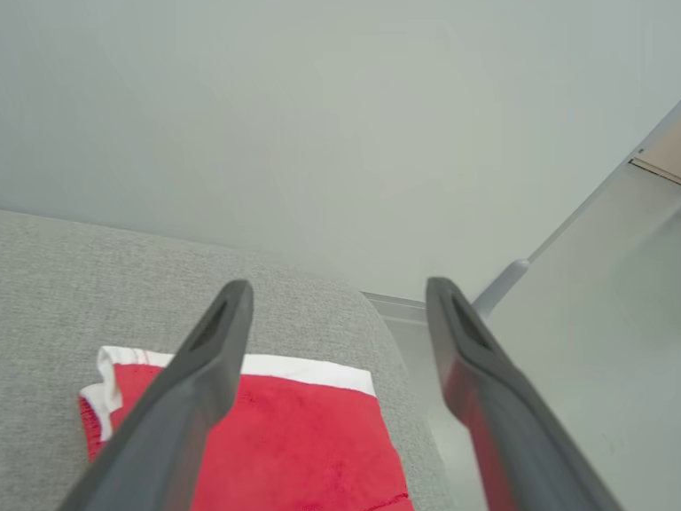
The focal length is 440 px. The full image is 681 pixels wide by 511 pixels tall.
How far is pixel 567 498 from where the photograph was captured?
62 mm

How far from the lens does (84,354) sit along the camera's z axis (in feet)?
0.71

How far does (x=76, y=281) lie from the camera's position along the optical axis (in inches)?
9.38

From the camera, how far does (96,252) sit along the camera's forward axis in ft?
0.84

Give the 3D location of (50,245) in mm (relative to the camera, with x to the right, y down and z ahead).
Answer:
(-168, -6, 242)

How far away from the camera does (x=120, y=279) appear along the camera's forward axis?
0.26 meters

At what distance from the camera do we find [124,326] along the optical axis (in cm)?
24.0

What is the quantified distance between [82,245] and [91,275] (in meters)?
0.02

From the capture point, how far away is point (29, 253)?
0.23 meters

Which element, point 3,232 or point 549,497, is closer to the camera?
point 549,497

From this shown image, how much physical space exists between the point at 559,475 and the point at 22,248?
268 mm

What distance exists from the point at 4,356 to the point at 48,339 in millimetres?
20

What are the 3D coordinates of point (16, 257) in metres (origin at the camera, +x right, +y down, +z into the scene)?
(-0.176, 0.001, 0.226)

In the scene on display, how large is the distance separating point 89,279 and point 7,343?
0.181ft

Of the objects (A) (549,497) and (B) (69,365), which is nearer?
(A) (549,497)

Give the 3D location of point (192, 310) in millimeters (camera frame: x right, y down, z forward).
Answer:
(-95, 36, 275)

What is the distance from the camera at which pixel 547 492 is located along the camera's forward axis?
6.4cm

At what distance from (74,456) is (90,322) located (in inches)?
2.74

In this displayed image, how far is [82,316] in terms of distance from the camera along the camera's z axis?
228mm

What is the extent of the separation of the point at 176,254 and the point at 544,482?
0.27 metres
